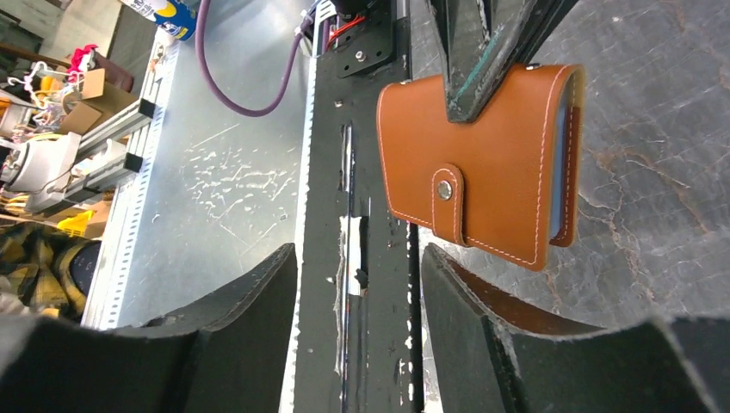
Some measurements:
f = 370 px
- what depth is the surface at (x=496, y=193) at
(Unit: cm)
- 15.5 centimetres
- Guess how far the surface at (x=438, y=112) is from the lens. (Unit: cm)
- 17.3 centimetres
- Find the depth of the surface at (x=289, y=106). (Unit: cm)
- 44.2 centimetres
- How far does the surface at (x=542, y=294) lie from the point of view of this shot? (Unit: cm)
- 23.8 centimetres
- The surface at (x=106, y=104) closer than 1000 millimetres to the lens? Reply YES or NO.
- NO
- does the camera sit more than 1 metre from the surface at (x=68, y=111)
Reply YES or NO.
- YES
